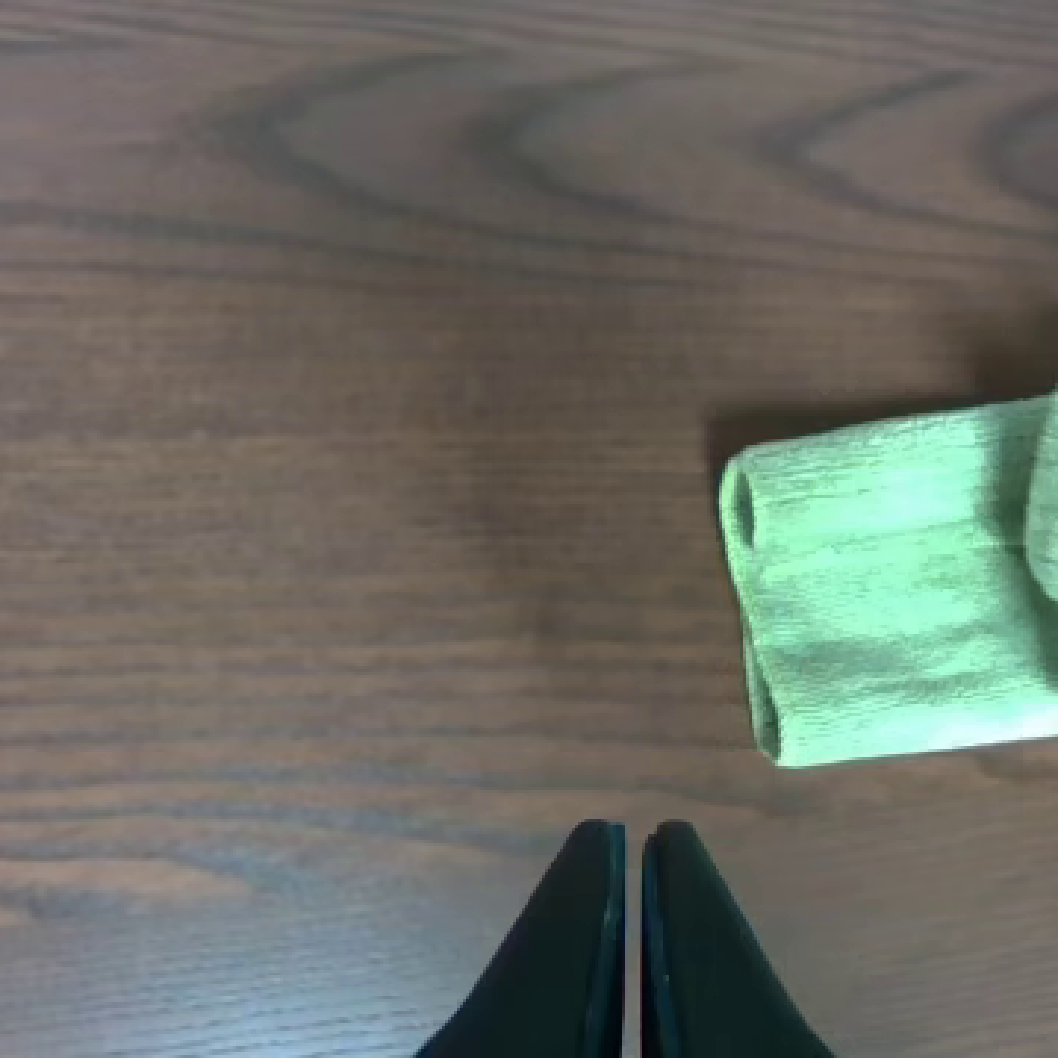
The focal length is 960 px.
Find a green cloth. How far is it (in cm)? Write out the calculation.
Position in the image: (938, 635)
Endpoints: (969, 410), (1010, 738)
Apparent size = √((1010 − 969)² + (738 − 410)²) = 331 px
Physical size ≈ 10.9 cm
Distance = focal length × physical size / apparent size = 960 × 10.9 / 331 = 31.6 cm
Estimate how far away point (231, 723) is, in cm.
29.0
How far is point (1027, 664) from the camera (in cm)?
31.5
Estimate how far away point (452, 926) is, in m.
0.29
